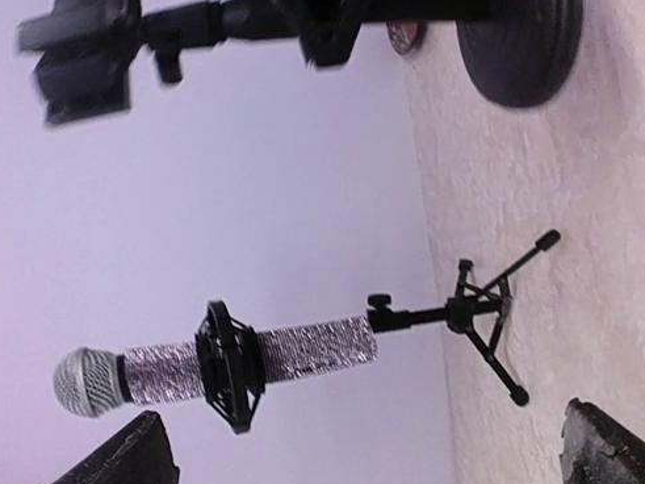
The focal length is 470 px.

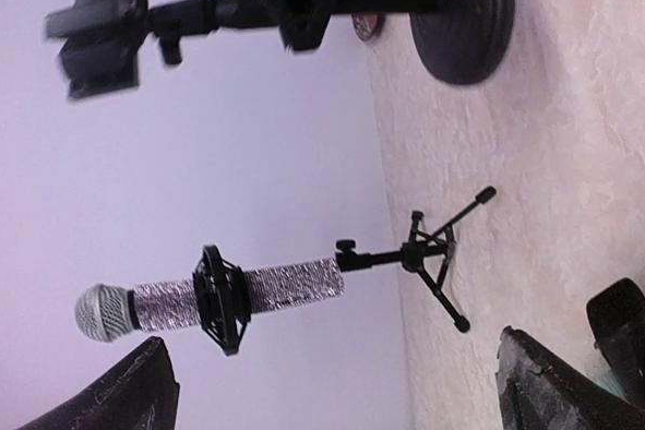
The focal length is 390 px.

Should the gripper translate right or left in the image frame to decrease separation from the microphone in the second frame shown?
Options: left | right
left
